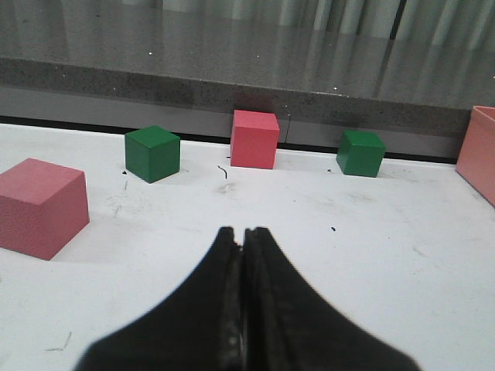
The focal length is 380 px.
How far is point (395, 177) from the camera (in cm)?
55.1
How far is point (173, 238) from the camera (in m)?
0.38
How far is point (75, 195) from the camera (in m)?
0.35
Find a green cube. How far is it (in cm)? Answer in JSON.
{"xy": [152, 153], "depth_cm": 44.1}
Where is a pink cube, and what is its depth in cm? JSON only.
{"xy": [41, 205], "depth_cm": 30.4}
